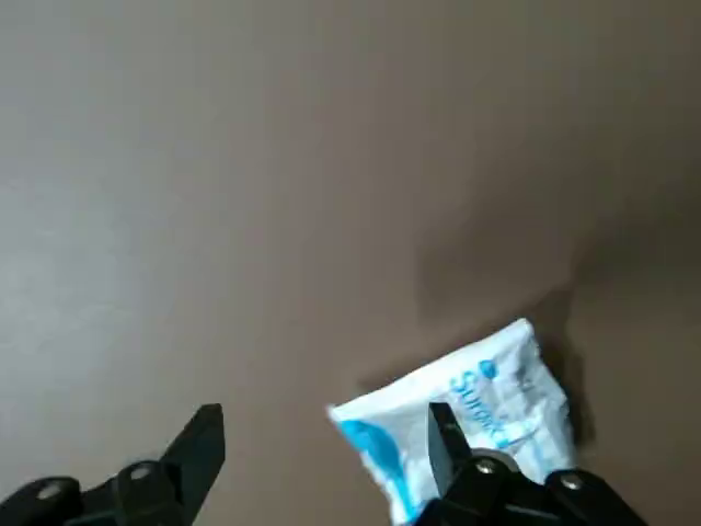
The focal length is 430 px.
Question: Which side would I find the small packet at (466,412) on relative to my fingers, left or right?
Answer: right

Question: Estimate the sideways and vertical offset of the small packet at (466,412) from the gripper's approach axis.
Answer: right: 2.5in; down: 0.9in

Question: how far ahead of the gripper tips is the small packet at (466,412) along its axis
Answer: approximately 1.9in

